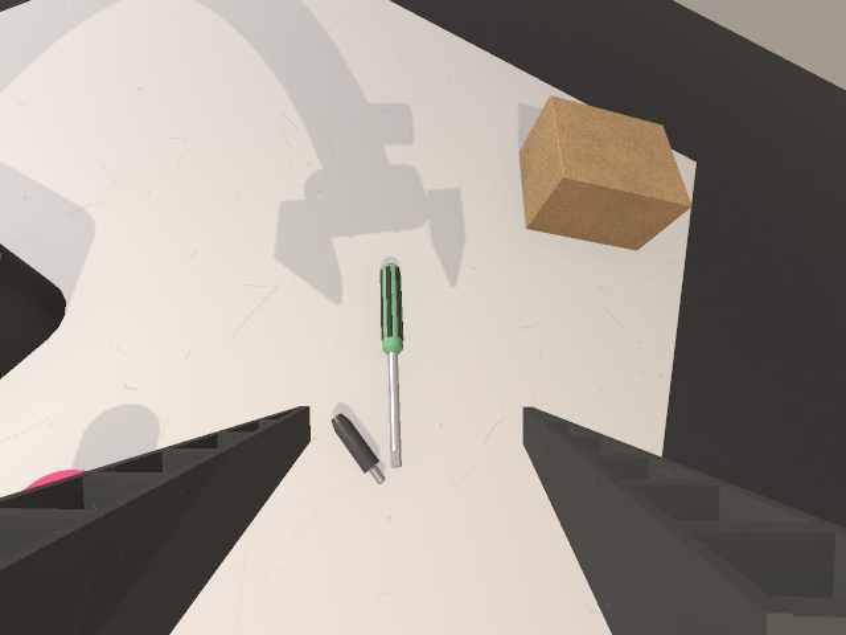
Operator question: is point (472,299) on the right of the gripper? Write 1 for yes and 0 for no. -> 1
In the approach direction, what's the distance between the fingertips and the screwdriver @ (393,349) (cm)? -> 11.5 centimetres
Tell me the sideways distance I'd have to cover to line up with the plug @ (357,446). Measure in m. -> 0.041 metres left
